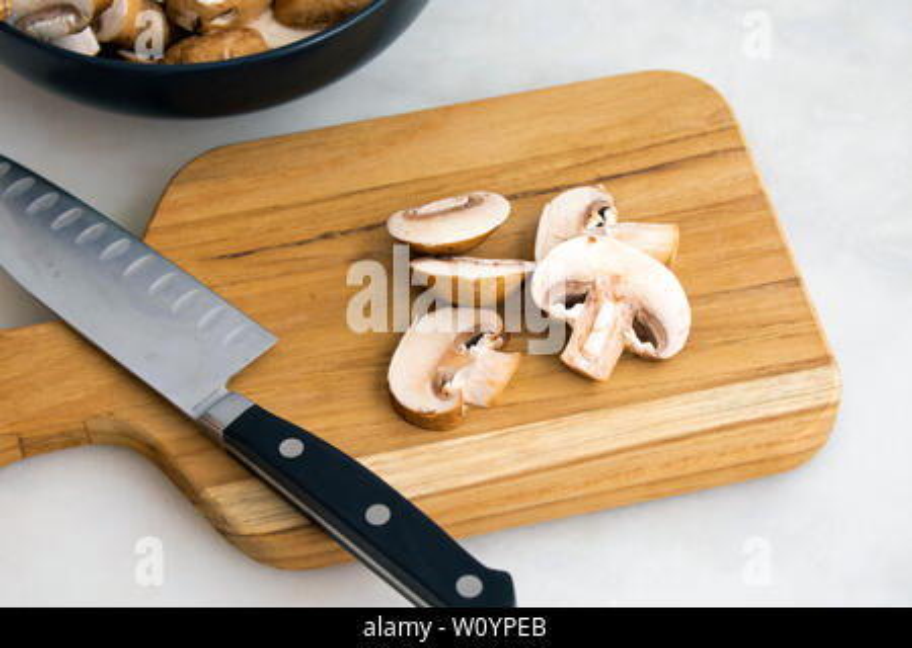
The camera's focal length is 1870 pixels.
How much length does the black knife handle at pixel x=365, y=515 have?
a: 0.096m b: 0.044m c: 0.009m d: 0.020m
a
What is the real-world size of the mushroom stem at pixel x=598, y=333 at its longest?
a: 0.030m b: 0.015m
a
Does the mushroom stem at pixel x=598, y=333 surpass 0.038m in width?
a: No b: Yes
a
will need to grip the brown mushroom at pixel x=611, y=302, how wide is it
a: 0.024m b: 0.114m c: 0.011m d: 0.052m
d
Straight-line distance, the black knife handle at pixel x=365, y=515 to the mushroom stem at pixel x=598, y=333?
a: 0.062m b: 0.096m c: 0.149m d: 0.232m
b
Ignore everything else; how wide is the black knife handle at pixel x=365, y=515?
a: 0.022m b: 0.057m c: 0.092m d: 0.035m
a
